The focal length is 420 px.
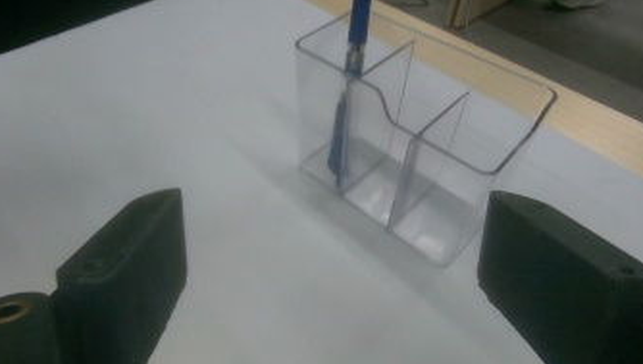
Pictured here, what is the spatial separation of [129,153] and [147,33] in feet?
0.58

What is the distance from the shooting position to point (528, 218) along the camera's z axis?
0.08m

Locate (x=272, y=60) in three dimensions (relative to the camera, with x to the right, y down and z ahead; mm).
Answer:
(-48, -117, 402)

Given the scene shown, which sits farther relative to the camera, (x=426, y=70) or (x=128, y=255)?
(x=426, y=70)

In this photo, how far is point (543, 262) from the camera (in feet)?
0.26

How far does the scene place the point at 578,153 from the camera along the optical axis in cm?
33.2

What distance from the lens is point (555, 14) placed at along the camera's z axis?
186.4 cm

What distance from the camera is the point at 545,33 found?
1.75 meters

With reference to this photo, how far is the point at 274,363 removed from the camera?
21.9 cm

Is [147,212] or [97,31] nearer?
[147,212]

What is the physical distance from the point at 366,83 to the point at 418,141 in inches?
1.54

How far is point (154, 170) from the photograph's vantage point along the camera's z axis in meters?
0.30

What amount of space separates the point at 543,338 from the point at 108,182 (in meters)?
0.29

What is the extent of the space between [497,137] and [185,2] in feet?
1.28

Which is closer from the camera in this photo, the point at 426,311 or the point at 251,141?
the point at 426,311

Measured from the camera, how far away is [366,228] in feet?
0.92

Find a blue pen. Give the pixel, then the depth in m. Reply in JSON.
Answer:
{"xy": [345, 99], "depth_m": 0.231}

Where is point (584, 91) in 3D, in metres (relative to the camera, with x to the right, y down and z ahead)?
(0.913, -0.316, 1.517)

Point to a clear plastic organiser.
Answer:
[466,156]
